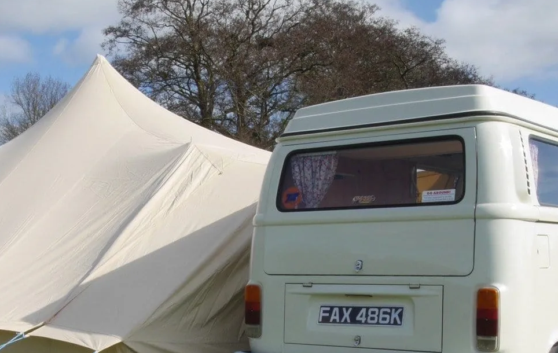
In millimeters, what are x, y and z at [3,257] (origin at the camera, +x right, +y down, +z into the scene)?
(-2429, 708, 7138)

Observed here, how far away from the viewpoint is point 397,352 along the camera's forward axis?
530cm

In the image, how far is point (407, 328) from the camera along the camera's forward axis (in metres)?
5.30

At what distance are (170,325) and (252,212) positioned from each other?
140 centimetres

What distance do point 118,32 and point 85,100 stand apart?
21.7 metres

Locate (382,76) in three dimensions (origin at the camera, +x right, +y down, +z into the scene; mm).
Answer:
(3646, -3544, 30655)

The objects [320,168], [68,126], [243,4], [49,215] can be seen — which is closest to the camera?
[320,168]

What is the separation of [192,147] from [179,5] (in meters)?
23.1

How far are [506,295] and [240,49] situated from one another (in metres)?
24.9

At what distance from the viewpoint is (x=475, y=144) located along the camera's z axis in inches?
211

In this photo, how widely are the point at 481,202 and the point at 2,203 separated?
16.1 ft

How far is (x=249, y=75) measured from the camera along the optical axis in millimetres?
28713

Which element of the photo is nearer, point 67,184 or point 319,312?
point 319,312

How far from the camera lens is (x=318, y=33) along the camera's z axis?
2958cm

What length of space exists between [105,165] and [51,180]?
57cm

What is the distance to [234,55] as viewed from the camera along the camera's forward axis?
1146 inches

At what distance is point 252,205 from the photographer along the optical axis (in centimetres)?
740

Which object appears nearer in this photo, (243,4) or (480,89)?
(480,89)

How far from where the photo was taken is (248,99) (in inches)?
1131

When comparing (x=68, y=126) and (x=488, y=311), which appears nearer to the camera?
(x=488, y=311)

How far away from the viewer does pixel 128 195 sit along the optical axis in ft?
24.4

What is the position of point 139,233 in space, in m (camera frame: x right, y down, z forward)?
(-1.17, 0.48, 6.92)

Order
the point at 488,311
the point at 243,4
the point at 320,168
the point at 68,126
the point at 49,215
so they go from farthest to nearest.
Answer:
the point at 243,4 → the point at 68,126 → the point at 49,215 → the point at 320,168 → the point at 488,311
